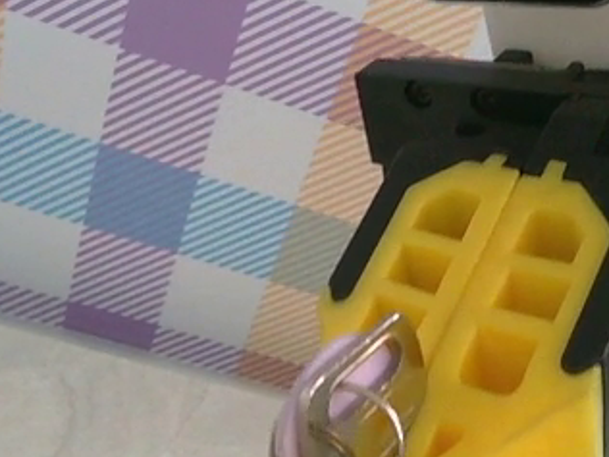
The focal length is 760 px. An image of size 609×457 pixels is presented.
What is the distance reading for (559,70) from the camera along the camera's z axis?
0.152 meters

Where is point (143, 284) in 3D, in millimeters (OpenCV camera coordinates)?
(-152, 54, 746)

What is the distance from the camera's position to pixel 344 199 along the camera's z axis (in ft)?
2.253

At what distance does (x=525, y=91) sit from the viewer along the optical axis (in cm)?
14.5

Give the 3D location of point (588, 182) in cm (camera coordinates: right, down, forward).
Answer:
(4.8, -0.8, 12.3)

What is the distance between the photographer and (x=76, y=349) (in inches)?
27.12

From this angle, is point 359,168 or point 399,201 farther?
point 359,168

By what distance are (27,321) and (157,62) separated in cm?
30.5

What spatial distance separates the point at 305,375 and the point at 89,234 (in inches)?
25.68

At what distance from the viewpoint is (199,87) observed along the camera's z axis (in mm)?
644

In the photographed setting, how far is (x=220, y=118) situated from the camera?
65.7 cm

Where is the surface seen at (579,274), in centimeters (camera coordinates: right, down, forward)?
(4.3, 0.7, 11.4)

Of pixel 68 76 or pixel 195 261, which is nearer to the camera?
pixel 68 76

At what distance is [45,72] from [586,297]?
60.9cm

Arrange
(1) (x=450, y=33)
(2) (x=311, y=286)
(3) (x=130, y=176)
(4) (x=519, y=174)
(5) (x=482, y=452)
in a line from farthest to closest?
(2) (x=311, y=286) → (3) (x=130, y=176) → (1) (x=450, y=33) → (4) (x=519, y=174) → (5) (x=482, y=452)

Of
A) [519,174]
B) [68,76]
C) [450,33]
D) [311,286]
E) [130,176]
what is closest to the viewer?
[519,174]

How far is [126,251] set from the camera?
730 millimetres

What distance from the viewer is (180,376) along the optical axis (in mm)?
697

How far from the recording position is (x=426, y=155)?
145 mm

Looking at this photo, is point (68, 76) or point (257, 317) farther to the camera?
point (257, 317)

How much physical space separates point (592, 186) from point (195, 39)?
53.9cm

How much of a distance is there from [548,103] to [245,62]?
20.00 inches

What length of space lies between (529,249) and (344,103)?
1.735 ft
